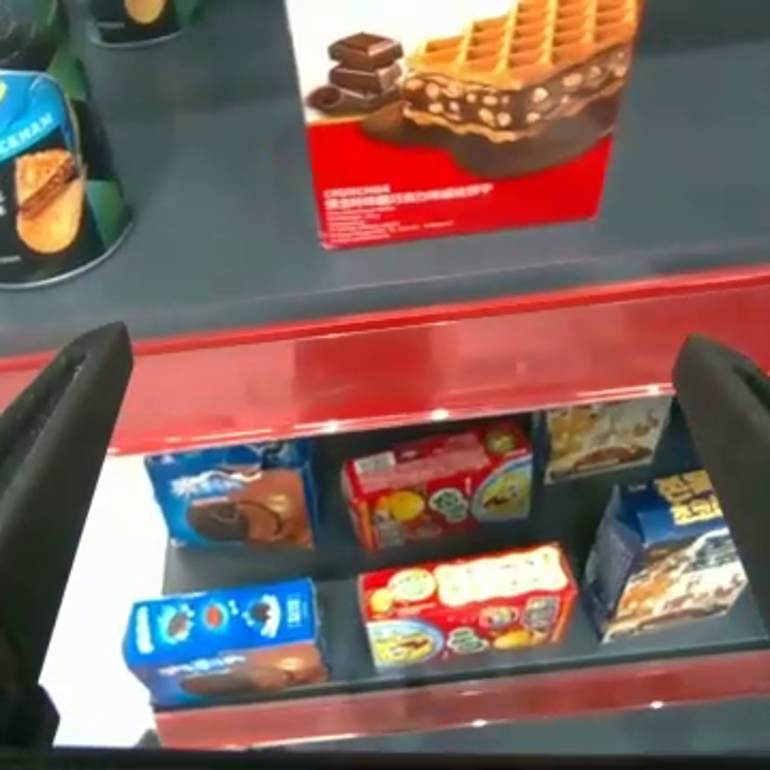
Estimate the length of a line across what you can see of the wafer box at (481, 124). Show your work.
True size ≈ 9.2 cm
Edges: (309, 124), (614, 124)
Size in the image = 614 − 309 = 305 px
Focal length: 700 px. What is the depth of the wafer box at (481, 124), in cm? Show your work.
Depth = focal length × true size / size in the image = 700 × 9.2 / 305 = 21.1 cm
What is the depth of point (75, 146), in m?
0.22
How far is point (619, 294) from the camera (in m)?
0.22
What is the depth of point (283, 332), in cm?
22.0
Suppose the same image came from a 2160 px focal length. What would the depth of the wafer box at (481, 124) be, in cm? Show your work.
Depth = focal length × true size / size in the image = 2160 × 9.2 / 305 = 65.2 cm
